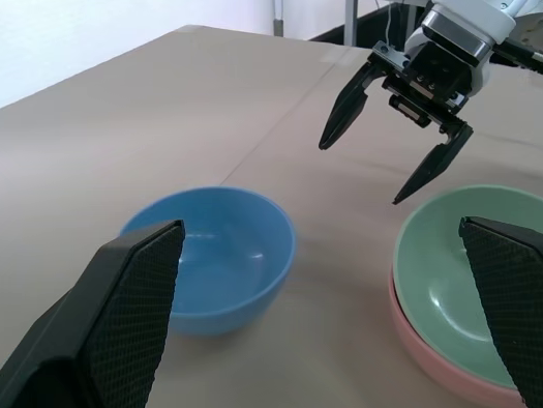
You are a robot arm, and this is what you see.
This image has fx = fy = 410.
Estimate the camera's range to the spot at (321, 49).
About 792 millimetres
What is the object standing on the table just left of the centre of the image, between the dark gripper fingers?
A blue bowl.
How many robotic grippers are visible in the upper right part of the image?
There is one robotic gripper in the upper right part of the image.
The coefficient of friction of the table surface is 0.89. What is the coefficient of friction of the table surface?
It is 0.89.
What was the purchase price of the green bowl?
The purchase price of the green bowl cannot be determined from the photo.
